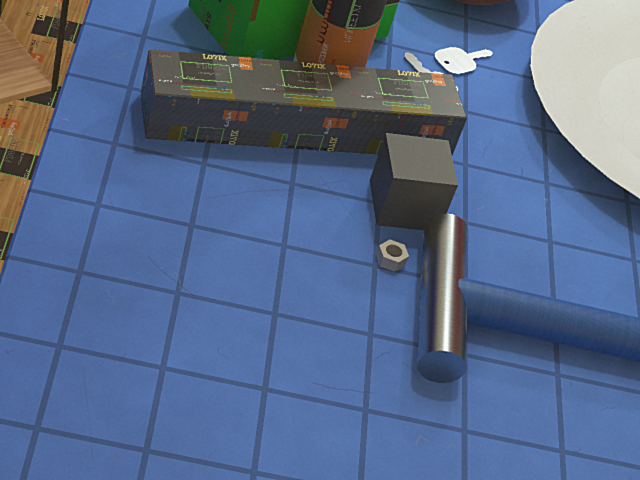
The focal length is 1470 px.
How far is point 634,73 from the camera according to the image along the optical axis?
3.486 feet

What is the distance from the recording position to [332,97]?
90.9 centimetres

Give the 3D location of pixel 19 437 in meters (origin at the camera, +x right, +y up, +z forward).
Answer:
(-0.148, -0.097, 0.723)

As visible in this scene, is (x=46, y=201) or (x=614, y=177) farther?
(x=614, y=177)

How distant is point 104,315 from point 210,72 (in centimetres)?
18.6

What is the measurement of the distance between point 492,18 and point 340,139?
0.217 metres

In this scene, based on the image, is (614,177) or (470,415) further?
(614,177)

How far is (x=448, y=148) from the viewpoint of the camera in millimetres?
895

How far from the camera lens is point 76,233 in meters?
0.828

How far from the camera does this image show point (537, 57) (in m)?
1.019

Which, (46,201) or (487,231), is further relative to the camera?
(487,231)

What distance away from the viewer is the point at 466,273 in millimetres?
849

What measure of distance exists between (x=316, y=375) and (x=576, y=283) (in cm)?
19.3

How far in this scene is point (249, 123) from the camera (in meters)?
0.901

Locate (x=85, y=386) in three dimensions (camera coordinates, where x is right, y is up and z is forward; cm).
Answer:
(-12.0, -7.5, 75.4)

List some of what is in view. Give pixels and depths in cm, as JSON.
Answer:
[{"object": "hammer", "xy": [498, 310], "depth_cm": 83.3}, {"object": "key", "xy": [459, 60], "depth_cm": 102.6}]

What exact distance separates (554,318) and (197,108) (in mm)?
247

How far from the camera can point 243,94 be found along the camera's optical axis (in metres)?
0.891
